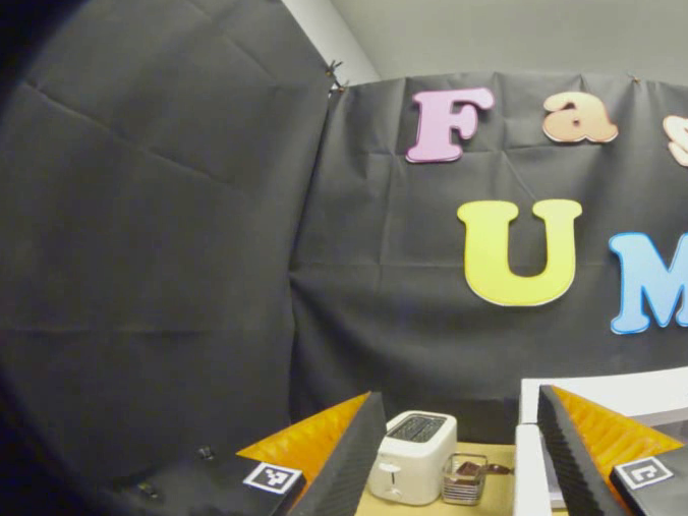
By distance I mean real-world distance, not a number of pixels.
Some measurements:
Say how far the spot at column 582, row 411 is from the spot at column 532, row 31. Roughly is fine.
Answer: Approx. 248 cm
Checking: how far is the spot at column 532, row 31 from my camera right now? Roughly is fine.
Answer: Approx. 141 cm
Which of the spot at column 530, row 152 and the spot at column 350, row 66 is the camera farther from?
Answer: The spot at column 350, row 66
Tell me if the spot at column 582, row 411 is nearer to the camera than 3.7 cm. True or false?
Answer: False
